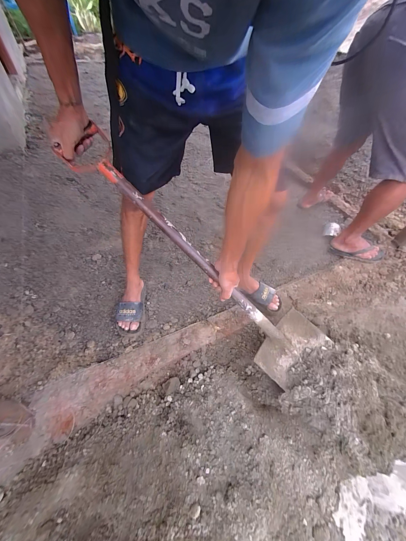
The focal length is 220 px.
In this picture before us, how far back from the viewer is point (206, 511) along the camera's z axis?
17.23 inches

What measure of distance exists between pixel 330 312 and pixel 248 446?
0.616m

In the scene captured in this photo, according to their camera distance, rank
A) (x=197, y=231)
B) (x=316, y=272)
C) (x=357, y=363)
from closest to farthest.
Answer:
(x=357, y=363)
(x=316, y=272)
(x=197, y=231)

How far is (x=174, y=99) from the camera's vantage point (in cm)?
47.3

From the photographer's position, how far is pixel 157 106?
1.637ft

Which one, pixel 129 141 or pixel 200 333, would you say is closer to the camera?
pixel 129 141

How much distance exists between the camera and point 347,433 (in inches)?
18.76

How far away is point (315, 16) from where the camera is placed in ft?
0.521

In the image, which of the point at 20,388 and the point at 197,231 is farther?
the point at 197,231

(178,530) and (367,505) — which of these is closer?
(178,530)

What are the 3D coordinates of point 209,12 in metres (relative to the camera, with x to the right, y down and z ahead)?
(0.006, -0.246, 0.208)

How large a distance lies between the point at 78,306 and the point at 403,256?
155.8 centimetres

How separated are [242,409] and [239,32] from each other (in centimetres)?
73.3

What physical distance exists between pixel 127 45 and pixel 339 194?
1479 mm

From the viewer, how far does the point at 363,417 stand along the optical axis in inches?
19.64

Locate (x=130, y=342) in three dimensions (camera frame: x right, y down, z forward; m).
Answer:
(-0.268, 0.268, 0.796)

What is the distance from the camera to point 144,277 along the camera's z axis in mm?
983

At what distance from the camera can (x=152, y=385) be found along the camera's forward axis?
746mm

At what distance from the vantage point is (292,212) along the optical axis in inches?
53.85

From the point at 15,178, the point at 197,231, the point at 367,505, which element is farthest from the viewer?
the point at 15,178

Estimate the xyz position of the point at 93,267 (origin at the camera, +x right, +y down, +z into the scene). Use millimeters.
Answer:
(-512, -16, 1012)

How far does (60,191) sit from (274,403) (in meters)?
1.552

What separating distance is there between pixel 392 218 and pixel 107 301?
1.679m
